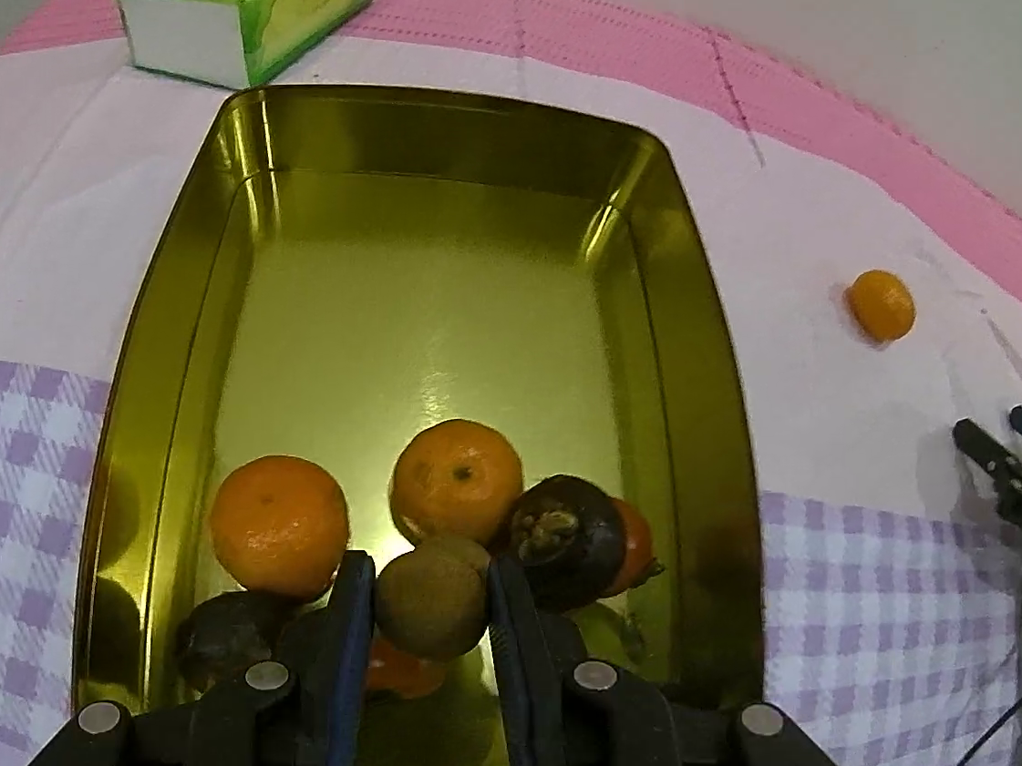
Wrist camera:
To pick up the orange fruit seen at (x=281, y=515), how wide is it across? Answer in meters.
0.038 meters
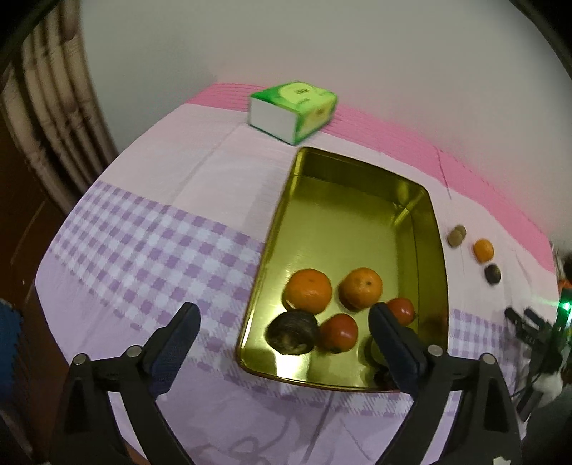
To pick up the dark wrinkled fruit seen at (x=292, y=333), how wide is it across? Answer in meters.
0.041 meters
